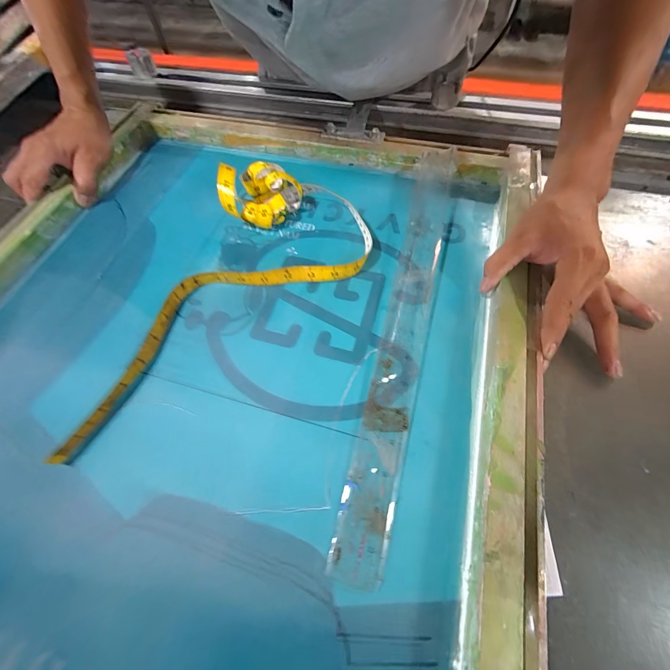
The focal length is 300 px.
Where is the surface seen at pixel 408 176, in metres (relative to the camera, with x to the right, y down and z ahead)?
(0.095, -0.204, 0.384)

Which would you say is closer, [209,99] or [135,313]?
[135,313]

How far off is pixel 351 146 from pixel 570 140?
0.233 meters

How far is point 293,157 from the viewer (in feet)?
1.375

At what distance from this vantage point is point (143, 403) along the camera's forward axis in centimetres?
26.6

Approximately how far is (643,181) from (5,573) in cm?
74.9

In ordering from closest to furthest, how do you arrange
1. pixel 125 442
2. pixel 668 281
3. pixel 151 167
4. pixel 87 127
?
pixel 125 442
pixel 668 281
pixel 87 127
pixel 151 167

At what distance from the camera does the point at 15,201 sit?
15.98 inches

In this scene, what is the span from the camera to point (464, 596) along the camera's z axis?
19.7 centimetres

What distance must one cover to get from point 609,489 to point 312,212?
0.377m

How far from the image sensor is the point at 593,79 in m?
0.268

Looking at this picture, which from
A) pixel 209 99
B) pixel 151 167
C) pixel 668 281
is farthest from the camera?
pixel 209 99

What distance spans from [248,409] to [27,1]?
48.5 cm

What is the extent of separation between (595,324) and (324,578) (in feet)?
0.994

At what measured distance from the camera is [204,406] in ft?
0.869

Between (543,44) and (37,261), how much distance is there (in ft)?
9.537

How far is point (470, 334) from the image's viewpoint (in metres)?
0.285

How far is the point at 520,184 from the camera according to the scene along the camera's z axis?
0.341 m

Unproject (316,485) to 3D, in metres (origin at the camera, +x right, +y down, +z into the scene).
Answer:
(-0.014, 0.117, 0.233)

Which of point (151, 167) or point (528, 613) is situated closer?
point (528, 613)

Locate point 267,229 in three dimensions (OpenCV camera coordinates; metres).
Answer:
(-0.080, -0.125, 0.354)

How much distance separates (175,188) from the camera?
0.397m

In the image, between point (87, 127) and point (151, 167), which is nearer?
point (87, 127)
